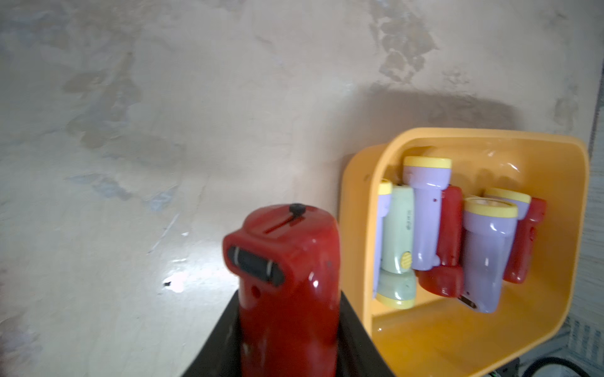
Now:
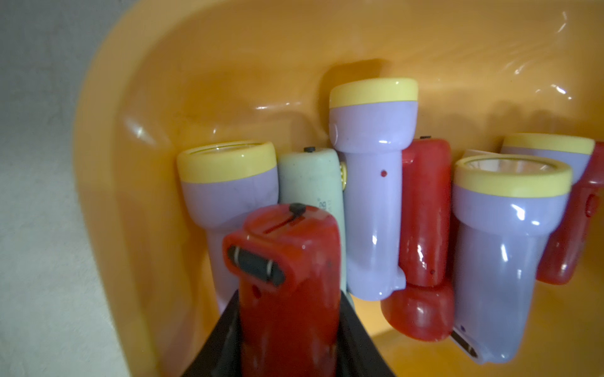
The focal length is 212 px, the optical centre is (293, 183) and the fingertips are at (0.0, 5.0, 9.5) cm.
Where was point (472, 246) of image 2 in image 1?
[472, 243]
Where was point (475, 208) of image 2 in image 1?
[473, 221]
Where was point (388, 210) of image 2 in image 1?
[434, 220]
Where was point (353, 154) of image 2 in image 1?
[418, 190]
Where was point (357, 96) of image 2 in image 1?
[424, 164]
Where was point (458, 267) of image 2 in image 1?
[465, 256]
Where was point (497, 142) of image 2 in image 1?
[481, 191]
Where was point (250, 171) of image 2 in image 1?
[382, 192]
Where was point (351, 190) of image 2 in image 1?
[418, 207]
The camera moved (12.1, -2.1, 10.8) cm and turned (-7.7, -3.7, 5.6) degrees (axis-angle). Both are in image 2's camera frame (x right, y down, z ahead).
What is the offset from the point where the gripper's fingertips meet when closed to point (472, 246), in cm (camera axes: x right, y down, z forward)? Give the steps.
Same point in image 1: (472, 243)
Lens distortion: small
Corrected for the turn = (472, 243) rotated by (7.7, 3.7, -5.6) degrees = (496, 197)
Shift in y = 197 - 246 = -49 px
Pixels from centre = 197 - 183 = 14 px
Depth = (focal length * move down - pixels from centre * move ahead) / shift = (212 * (-2.1) - 14 * 10.8) / (-49) = (-445.2 - 151.2) / (-49) = -596.4 / (-49) = 12.2 cm
Right of the camera ≈ 10.4 cm
Down from the camera ≈ 3.4 cm
Offset = (right, down, depth) - fingertips = (10.4, 3.4, 12.2) - (0.0, 5.0, 9.5) = (10.4, -1.6, 2.7) cm
Would closing now pinch that exact spot? no
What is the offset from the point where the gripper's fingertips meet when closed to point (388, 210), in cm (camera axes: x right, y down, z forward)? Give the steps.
Same point in image 1: (434, 220)
Lens distortion: small
Corrected for the turn = (434, 220) rotated by (7.7, 3.7, -5.6) degrees = (455, 177)
Shift in x = 455 - 388 = 67 px
Pixels from centre = 455 - 293 = 162 px
Depth = (focal length * move right - pixels from centre * move ahead) / shift = (212 * 12.1 - 162 * 10.8) / 67 = (2565.2 - 1749.6) / 67 = 815.6 / 67 = 12.2 cm
Right of the camera = (x - centre x) * depth / focal length = (388 - 293) * 12.2 / 212 = 5.5 cm
Down from the camera = (y - centre y) * depth / focal length = (210 - 183) * 12.2 / 212 = 1.6 cm
Offset = (right, down, depth) - fingertips = (5.5, 1.6, 12.2) - (0.0, 5.0, 9.5) = (5.5, -3.4, 2.7) cm
Would closing now pinch that exact spot? no
